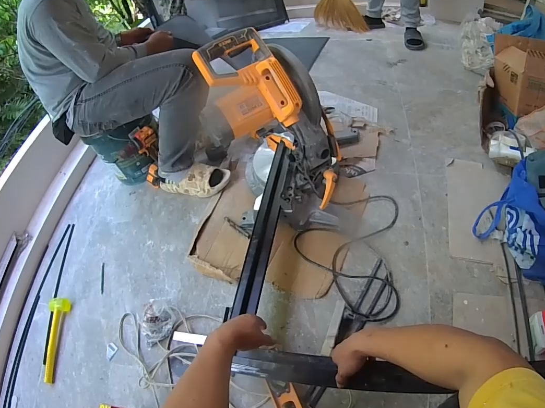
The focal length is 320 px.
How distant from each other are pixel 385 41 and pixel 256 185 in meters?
1.262

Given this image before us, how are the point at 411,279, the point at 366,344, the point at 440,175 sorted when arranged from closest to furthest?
the point at 366,344 → the point at 411,279 → the point at 440,175

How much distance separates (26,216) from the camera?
1146 millimetres

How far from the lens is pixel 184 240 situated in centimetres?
98.9

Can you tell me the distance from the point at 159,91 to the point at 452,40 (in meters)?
1.665

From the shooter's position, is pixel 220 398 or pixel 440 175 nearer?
pixel 220 398

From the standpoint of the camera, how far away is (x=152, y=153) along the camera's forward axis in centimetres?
109.2

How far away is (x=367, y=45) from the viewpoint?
158.9 centimetres

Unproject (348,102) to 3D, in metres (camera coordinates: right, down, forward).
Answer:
(0.305, -0.427, 1.253)

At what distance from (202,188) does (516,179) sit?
949 millimetres

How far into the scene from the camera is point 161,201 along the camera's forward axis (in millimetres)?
1118

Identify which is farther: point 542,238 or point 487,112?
point 487,112

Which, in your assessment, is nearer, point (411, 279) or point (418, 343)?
point (418, 343)

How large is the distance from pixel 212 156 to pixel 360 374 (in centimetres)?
92.3

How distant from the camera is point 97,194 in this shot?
1.241 metres

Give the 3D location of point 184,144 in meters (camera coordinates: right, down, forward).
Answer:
(-0.276, -0.192, 0.976)

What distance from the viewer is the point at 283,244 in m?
0.886

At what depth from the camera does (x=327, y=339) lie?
659mm

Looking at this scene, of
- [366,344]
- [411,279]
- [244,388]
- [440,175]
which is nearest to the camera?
[366,344]

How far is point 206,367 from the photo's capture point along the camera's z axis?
392 millimetres

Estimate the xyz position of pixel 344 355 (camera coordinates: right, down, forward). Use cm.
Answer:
(12.3, 25.5, 48.9)

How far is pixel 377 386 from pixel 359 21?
6.218 ft

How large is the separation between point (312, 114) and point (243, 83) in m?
0.180
